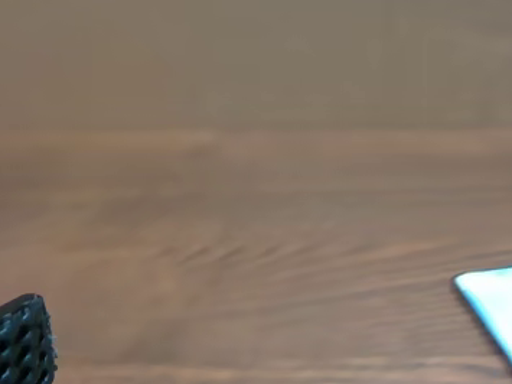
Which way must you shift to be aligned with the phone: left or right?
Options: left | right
right
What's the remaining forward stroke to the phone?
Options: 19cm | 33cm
19cm
